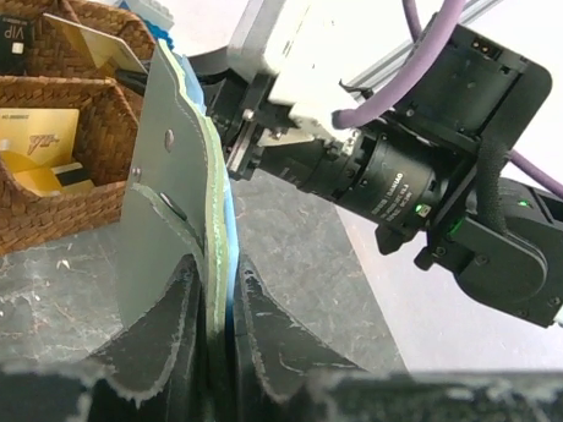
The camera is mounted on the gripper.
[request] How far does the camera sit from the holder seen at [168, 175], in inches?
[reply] 6.5 inches.
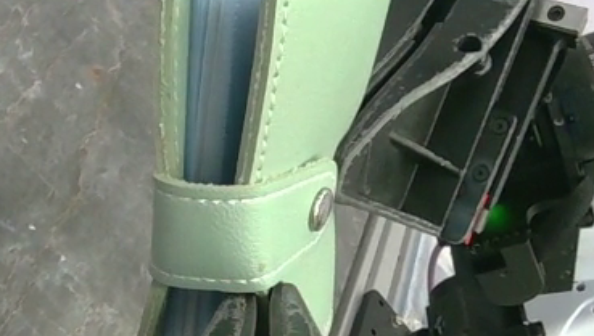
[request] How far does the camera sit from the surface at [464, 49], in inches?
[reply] 9.4 inches.
